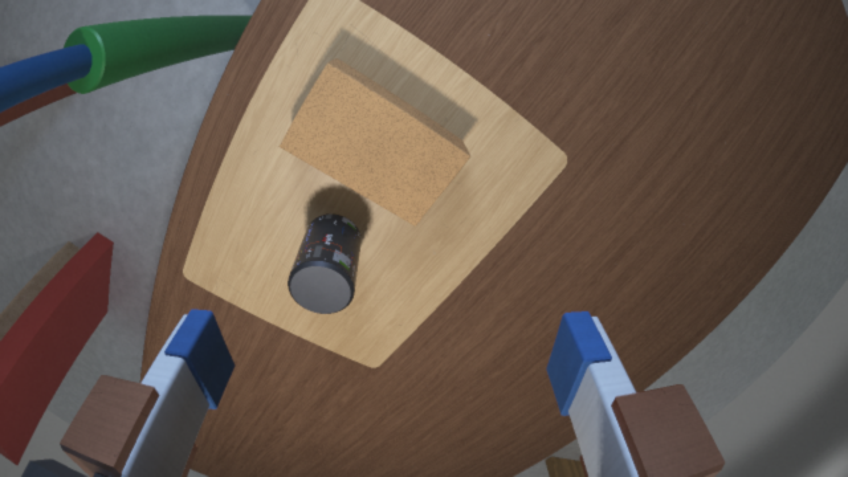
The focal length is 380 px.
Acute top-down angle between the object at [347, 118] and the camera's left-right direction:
36°
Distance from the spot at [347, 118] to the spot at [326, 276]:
16.1 centimetres
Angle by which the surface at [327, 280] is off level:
0°
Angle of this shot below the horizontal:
58°
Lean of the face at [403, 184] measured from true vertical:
90°
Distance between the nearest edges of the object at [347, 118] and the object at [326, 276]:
6.1 centimetres
